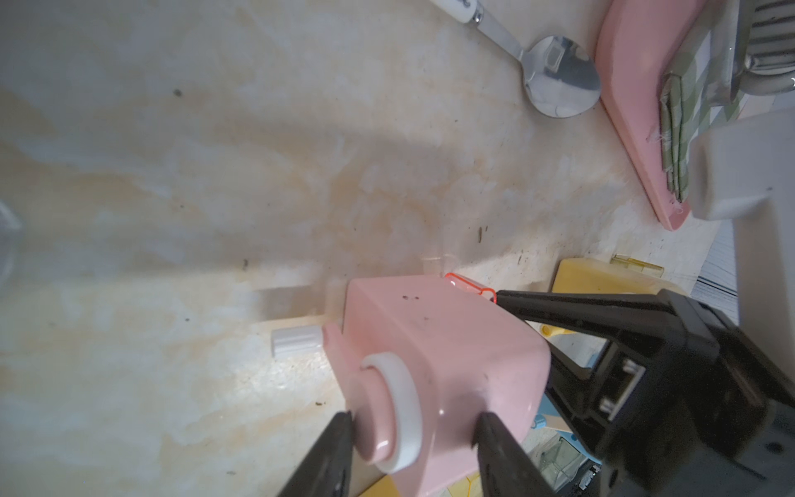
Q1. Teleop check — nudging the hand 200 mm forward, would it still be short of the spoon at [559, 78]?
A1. no

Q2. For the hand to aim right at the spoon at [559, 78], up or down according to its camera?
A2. up

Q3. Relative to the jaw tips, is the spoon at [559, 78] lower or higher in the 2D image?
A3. higher

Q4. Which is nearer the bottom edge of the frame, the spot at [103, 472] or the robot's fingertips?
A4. the spot at [103, 472]

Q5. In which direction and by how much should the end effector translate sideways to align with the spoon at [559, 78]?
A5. right 88 mm

